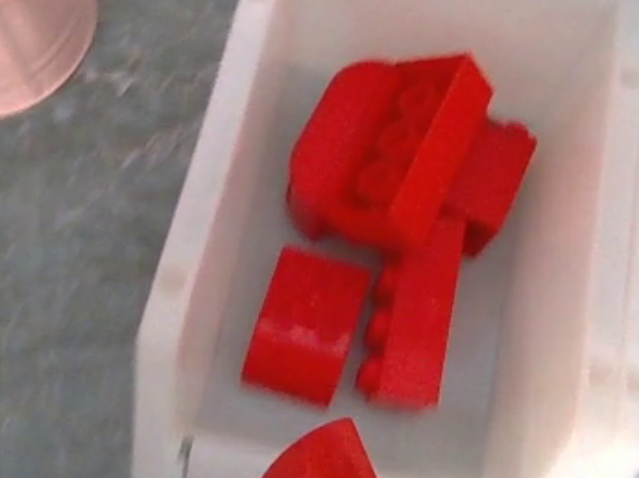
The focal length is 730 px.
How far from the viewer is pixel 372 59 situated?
0.850 feet

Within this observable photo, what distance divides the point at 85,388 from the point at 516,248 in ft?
0.53

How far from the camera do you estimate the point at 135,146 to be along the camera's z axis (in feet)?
0.92

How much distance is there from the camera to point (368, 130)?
9.75 inches

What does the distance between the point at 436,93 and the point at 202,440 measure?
134mm

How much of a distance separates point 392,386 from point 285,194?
8.8cm

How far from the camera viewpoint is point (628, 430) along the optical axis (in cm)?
17.8

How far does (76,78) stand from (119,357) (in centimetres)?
11.2

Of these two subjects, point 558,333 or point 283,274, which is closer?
point 558,333

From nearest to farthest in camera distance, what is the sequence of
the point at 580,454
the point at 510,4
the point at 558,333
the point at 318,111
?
1. the point at 580,454
2. the point at 558,333
3. the point at 510,4
4. the point at 318,111

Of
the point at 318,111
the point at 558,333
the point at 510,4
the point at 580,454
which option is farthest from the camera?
the point at 318,111

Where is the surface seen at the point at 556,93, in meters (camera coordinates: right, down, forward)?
(0.081, -0.050, 0.251)

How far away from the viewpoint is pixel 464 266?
27.0 cm

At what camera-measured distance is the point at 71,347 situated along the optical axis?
0.25m

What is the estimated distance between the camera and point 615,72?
0.21 m

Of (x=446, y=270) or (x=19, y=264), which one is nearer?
(x=446, y=270)

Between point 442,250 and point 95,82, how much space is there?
15.2cm

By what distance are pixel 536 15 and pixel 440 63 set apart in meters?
0.03

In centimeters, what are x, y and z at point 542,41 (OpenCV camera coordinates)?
(7.3, -6.4, 23.9)

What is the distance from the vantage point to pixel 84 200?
271 mm

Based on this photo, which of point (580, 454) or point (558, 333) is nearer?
point (580, 454)

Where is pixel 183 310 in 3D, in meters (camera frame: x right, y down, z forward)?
(-0.034, 0.018, 0.181)

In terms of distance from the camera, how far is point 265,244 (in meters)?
0.27
